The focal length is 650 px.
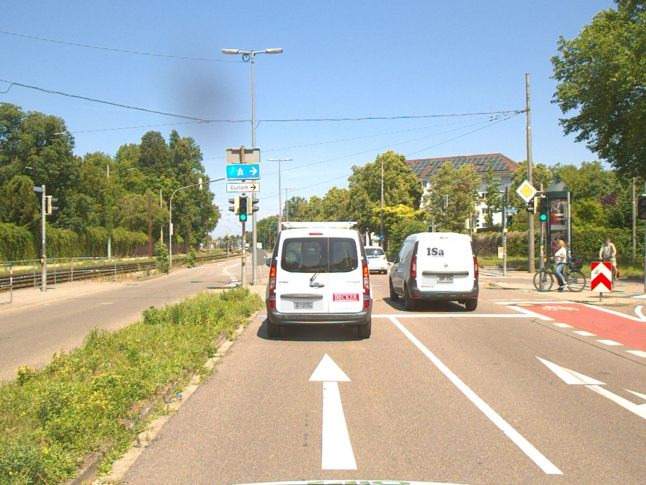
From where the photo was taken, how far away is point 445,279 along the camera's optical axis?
48.6 ft

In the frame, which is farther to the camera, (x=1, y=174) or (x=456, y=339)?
(x=1, y=174)

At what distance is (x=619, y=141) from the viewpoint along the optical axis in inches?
1631

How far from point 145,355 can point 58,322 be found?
22.8ft

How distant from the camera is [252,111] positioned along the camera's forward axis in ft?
81.9

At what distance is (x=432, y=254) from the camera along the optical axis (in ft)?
48.7

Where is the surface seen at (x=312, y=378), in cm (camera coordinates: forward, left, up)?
(776, 12, -153)

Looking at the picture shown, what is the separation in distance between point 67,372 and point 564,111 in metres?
36.4

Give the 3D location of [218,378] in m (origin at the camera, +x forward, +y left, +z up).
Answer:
(7.53, 1.21, -1.49)

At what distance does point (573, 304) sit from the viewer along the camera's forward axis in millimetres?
16710

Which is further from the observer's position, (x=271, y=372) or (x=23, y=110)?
(x=23, y=110)

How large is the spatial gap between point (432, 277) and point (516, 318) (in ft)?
6.92

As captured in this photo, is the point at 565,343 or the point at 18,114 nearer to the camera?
the point at 565,343

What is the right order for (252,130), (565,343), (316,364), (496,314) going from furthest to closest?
(252,130), (496,314), (565,343), (316,364)

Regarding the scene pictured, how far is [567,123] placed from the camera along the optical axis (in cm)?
4253

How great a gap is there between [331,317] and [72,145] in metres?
62.4

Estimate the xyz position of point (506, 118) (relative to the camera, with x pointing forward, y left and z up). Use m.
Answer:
(38.65, -10.87, 7.01)

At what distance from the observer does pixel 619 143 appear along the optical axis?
4169 cm

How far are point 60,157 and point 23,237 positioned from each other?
52.3 ft

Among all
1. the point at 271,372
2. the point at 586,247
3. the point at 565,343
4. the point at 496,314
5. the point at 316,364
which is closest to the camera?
the point at 271,372

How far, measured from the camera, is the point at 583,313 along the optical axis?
577 inches

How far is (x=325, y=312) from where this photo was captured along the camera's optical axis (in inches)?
399

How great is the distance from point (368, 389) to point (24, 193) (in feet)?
167
